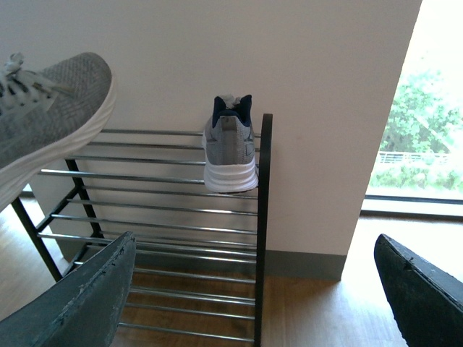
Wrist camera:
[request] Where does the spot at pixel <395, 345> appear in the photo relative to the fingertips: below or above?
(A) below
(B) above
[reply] (A)
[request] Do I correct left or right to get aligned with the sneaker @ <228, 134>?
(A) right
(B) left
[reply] (B)
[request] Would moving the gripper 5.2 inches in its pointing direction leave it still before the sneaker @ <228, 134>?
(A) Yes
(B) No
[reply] (A)
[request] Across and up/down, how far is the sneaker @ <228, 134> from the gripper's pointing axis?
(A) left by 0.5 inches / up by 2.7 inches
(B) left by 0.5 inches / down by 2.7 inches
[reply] (B)
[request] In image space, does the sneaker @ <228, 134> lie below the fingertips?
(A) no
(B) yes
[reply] (A)
